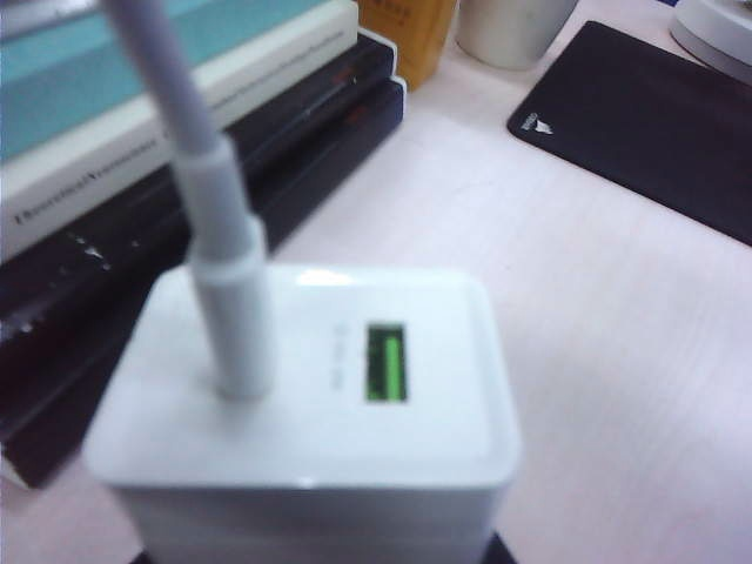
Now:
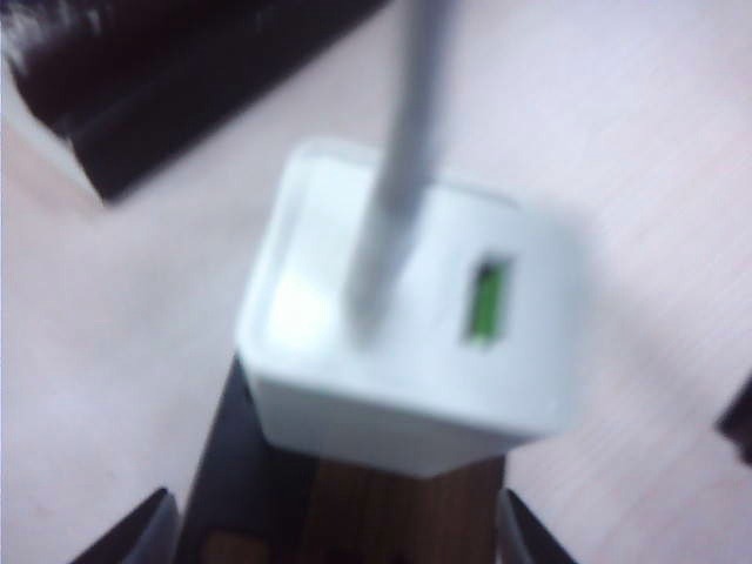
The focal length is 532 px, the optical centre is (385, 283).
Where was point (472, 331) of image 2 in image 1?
moved
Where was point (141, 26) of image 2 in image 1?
[69, 320]
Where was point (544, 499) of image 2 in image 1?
out of view
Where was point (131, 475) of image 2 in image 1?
out of view
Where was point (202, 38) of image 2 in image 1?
[125, 313]
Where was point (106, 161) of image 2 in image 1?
[35, 451]
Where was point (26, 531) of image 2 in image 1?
out of view
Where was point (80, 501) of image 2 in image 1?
out of view
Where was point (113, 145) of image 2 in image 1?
[43, 434]
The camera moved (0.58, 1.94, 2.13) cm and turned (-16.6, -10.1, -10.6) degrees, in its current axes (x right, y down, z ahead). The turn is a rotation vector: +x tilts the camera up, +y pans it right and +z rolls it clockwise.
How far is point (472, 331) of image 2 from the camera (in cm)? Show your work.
Match in image 1: it moved, so can't triangulate
Depth by eye ≈ 7.2 cm
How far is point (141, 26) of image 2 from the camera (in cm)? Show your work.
Match in image 1: (69, 320)
Lens distortion: small
Without the rotation = (69, 320) rotated by (16.6, 10.1, 10.6) degrees = (189, 119)
Parallax in y = 119 - 26 = 93 px
Pixels from centre = 119 - 283 = -164 px
Depth = (focal length × move down - pixels from centre × move ahead) / parallax = (532 × 1.94 - (-164) × 2.13) / 93 = (1032.08 - (-349.32)) / 93 = 1381.4 / 93 = 14.9 cm
